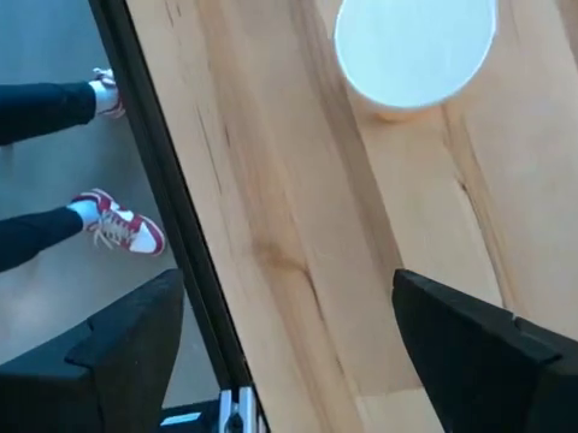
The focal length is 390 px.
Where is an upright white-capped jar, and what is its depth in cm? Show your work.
Location: (416, 48)
Opposite edges: (336, 56), (487, 56)
Span in the image = 487 - 336 = 151 px
Real span ~ 4.2 cm
Depth = focal length * real span / span in the image = 390 * 4.2 / 151 = 10.8 cm
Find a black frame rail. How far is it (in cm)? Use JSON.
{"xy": [165, 181], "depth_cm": 21.8}
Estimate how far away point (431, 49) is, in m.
0.11
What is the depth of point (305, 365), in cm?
20.5
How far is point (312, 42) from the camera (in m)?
0.19
